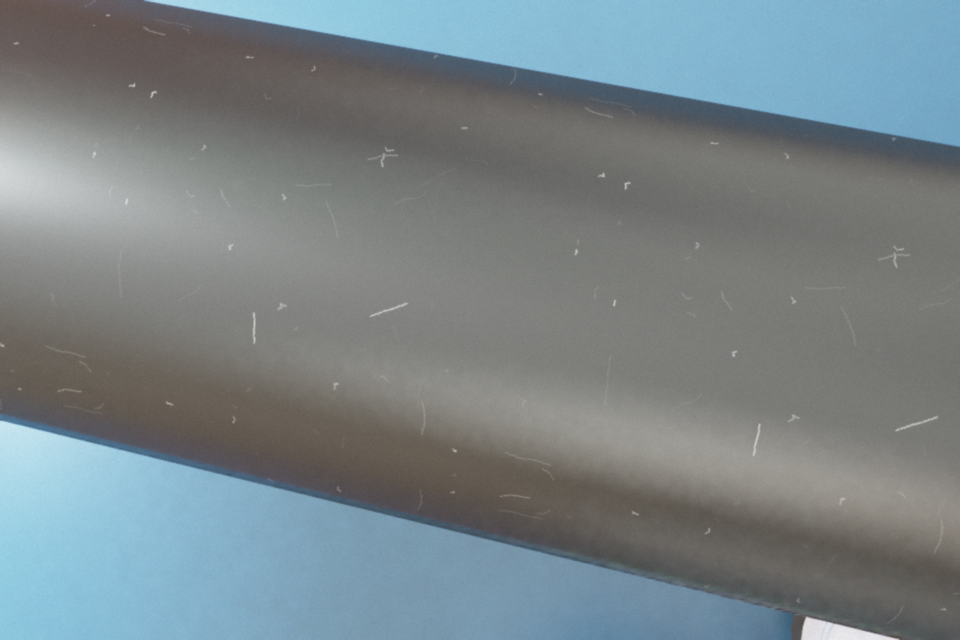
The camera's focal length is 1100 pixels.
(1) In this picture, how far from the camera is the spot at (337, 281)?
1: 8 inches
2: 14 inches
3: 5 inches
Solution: 3
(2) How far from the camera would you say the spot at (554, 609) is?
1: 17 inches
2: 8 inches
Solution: 1
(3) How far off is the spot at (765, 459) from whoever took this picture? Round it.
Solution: 5 inches
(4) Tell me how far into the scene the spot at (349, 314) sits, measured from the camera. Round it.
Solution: 5 inches
